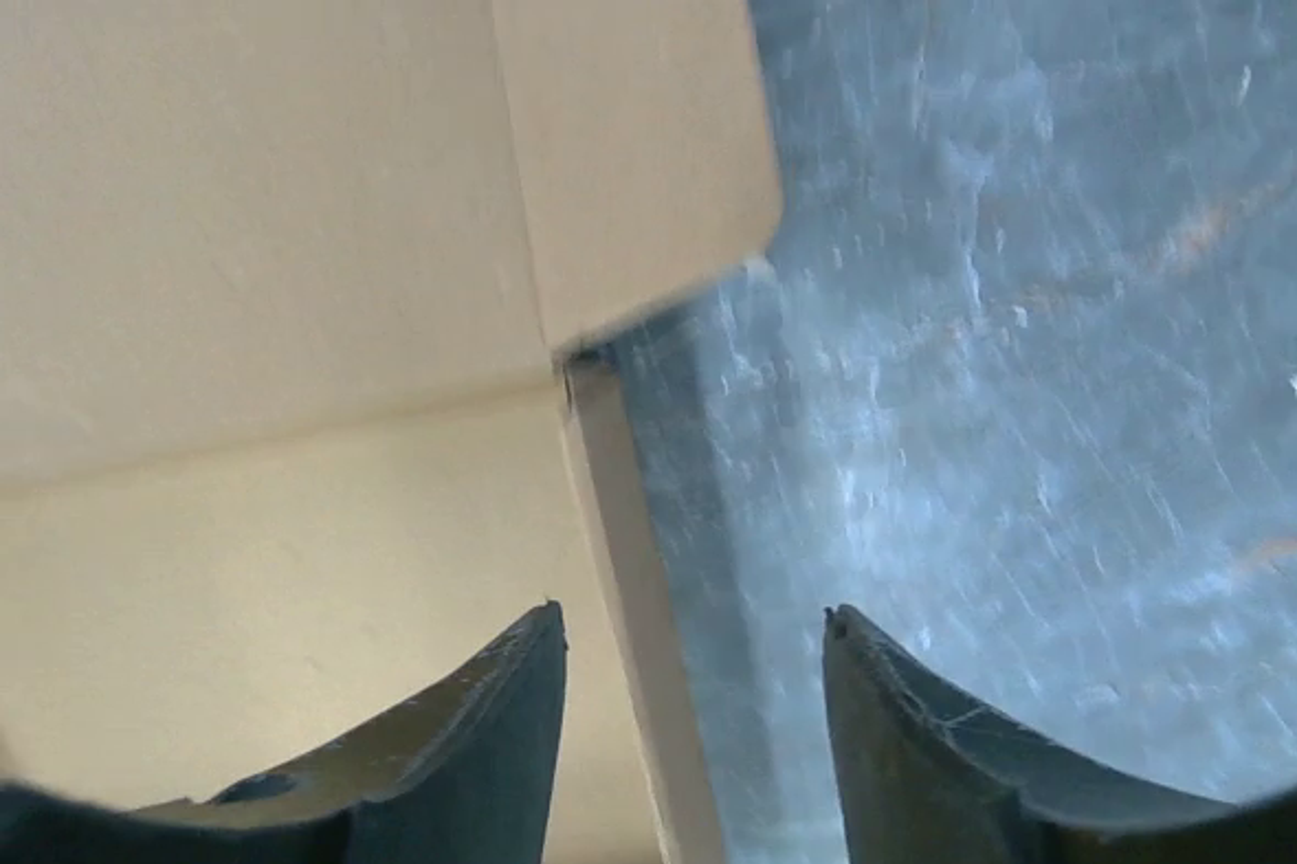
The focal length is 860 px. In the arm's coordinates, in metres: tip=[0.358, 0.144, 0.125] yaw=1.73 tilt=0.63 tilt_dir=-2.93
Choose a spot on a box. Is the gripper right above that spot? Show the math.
Box: at (319, 236)
Where the gripper would land: (709, 486)
Error right in the image ≈ -0.112 m
Error up in the image ≈ 0.073 m
Image right, in the arm's axes = (cos(yaw), sin(yaw)) = (cos(1.73), sin(1.73)) = (-0.159, 0.987)
Image up, in the arm's axes = (-sin(yaw), cos(yaw)) = (-0.987, -0.159)
Move = error right × image right + error up × image up = -0.112 × (-0.159, 0.987) + 0.073 × (-0.987, -0.159) = (-0.054, -0.122) m
New position = tip + move = (0.358, 0.144) + (-0.054, -0.122) = (0.304, 0.022) m
Distance to move = √((-0.054)² + (-0.122)²) = 0.133 m
Lined up (within 0.02 m)? 0.133 ≥ 0.02, so no
